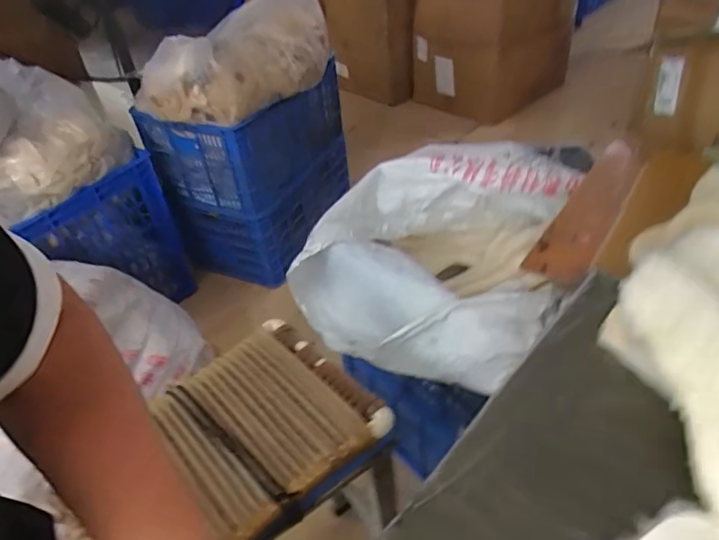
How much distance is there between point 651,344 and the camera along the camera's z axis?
435 mm

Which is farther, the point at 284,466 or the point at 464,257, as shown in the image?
the point at 464,257

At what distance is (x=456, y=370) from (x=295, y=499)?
300 mm

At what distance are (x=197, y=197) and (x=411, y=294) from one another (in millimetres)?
1036

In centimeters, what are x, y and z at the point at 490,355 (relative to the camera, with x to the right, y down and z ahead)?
(18.7, 12.2, 75.6)

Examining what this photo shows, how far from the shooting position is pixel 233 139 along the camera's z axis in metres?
1.439

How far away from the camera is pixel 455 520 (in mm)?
419

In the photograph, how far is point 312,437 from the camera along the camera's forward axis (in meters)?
0.716

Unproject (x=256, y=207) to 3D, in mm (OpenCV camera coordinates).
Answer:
(-315, -193, 1624)

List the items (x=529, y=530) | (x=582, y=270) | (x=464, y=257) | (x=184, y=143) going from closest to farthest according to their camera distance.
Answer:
1. (x=529, y=530)
2. (x=582, y=270)
3. (x=464, y=257)
4. (x=184, y=143)

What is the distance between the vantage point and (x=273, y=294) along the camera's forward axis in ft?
5.972

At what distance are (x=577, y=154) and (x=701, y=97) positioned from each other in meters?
0.394

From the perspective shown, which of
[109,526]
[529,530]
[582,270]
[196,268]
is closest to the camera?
[109,526]

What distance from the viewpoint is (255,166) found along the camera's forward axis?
1.543 meters

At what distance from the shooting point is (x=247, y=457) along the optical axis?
0.696 meters

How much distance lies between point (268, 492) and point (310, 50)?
127.2 cm

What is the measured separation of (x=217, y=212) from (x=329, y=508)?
94.9cm

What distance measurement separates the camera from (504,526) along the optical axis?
415 mm

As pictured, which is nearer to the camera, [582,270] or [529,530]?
[529,530]

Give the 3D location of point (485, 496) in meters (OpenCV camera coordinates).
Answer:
(0.102, 0.183, 0.429)

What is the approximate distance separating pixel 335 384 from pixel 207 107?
3.009 feet

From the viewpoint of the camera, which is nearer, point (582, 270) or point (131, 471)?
point (131, 471)

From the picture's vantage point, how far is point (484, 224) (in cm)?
103.6
